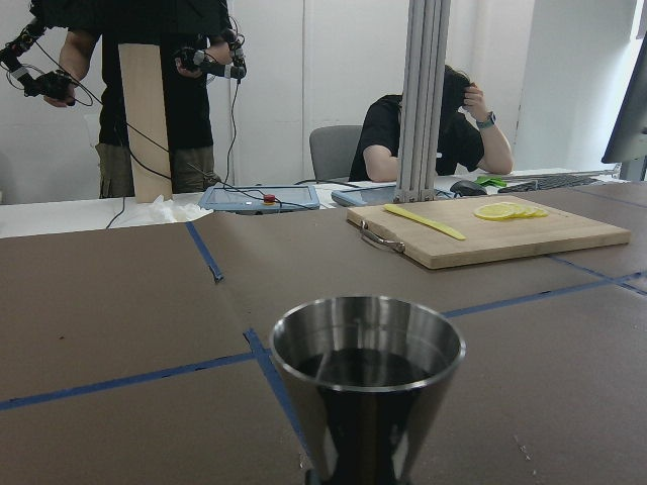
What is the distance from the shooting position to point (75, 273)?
519 mm

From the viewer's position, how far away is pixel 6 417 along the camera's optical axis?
292 millimetres

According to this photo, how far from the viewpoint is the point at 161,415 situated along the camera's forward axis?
29.8 cm

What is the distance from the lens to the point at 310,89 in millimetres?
2701

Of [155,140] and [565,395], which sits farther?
[155,140]

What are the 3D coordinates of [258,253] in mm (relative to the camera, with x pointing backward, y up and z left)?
(-593, -10, 83)

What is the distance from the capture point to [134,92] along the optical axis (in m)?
1.175

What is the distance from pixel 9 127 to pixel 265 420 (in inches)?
96.20

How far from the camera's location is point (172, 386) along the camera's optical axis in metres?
0.328

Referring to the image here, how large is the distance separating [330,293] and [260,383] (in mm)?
164

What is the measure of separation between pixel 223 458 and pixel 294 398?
0.107 m

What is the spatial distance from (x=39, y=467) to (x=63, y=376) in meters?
0.091

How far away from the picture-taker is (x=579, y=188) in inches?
40.61

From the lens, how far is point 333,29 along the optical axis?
2647mm

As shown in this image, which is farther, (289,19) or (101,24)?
(289,19)

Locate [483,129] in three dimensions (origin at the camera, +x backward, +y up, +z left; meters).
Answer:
(-1.675, 0.412, -0.569)

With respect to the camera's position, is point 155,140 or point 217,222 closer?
point 217,222

